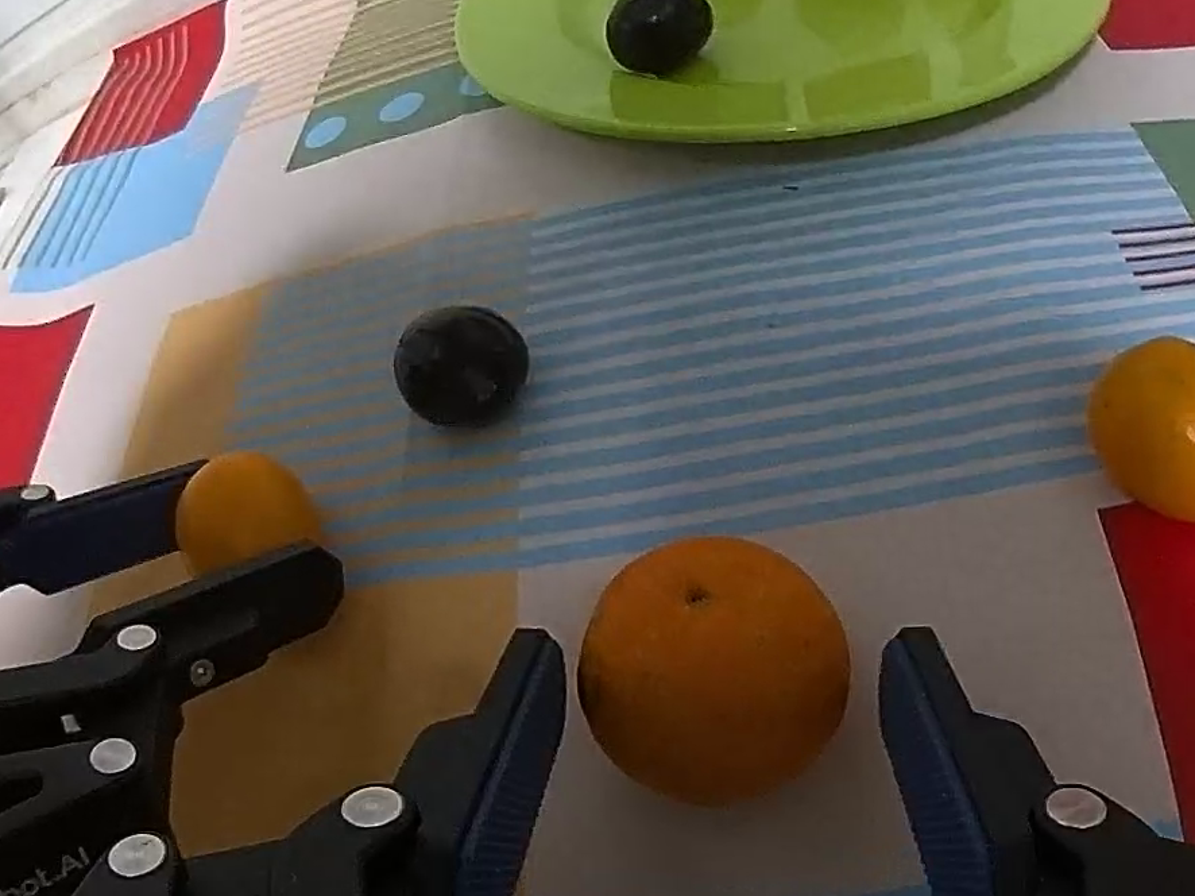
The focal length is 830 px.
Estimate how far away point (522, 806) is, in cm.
8.8
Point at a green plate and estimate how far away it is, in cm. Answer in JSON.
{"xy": [811, 54], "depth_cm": 22.7}
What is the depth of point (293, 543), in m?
0.14
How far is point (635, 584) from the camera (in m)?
0.12
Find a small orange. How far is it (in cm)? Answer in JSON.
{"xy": [712, 680], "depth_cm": 10.7}
